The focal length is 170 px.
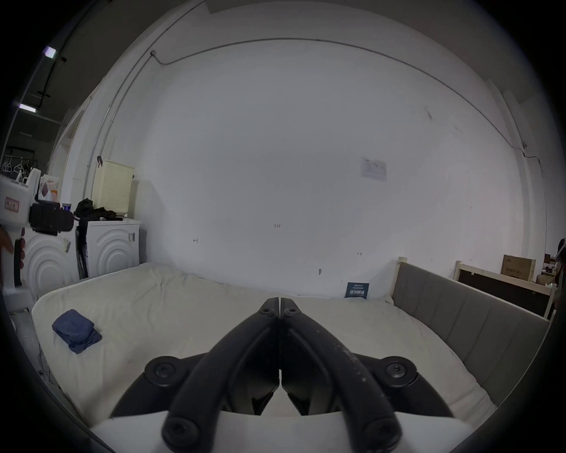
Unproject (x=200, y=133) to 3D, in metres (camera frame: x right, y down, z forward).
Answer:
(-0.737, -0.829, 1.217)

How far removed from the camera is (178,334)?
478 millimetres

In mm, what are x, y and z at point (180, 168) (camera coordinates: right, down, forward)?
(-898, -510, 1237)

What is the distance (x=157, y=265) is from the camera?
1.096 m

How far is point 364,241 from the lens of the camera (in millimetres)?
1117

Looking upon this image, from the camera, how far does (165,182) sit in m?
1.255

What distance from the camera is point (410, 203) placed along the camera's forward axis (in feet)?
3.539

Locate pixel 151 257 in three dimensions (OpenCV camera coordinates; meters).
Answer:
(-1.264, 0.294, 1.269)

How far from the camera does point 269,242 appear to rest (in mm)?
1171

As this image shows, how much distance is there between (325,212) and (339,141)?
0.565 metres

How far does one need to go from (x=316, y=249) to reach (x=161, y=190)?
1.451 m

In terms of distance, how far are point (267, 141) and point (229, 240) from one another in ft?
2.650

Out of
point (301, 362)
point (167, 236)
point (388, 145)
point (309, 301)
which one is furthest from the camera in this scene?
point (167, 236)

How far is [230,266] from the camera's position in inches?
46.87

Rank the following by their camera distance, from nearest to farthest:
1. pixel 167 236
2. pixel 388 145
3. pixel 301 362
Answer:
pixel 301 362
pixel 388 145
pixel 167 236

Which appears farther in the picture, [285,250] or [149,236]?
[149,236]

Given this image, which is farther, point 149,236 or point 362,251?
point 149,236

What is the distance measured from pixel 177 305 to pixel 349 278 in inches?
43.89

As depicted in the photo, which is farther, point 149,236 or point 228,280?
point 149,236

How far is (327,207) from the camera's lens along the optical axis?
113.9cm

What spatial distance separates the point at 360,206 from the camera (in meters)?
1.119

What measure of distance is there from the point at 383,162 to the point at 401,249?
0.688m

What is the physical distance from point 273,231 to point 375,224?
74.8 centimetres
